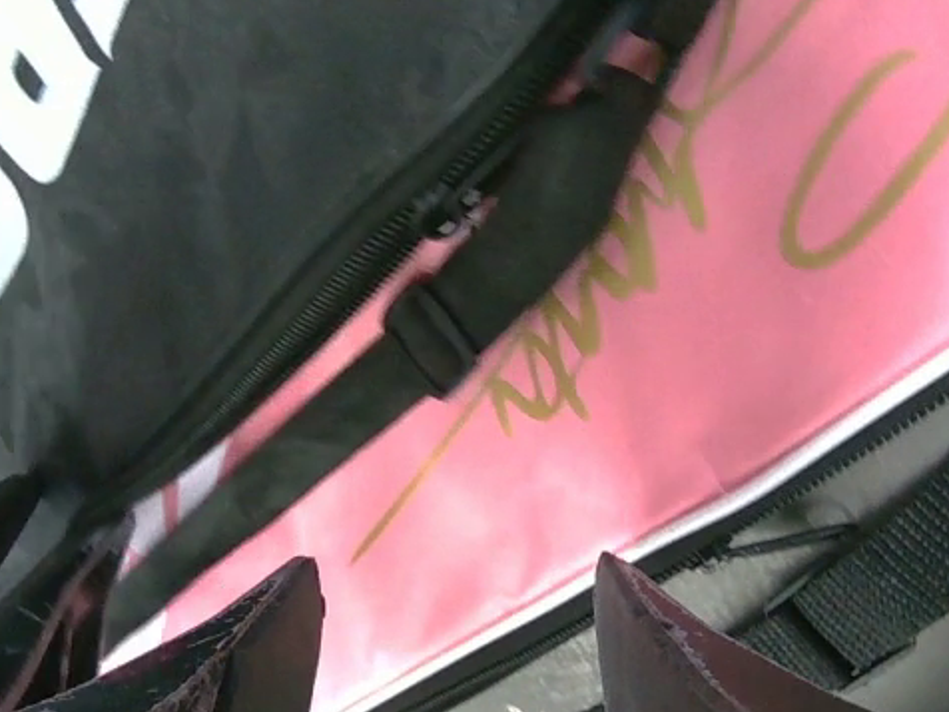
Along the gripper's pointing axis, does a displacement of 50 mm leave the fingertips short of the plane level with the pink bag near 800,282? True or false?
false
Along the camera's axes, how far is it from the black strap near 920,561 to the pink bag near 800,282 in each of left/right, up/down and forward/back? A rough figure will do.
left: 29 mm; up: 48 mm; back: 15 mm
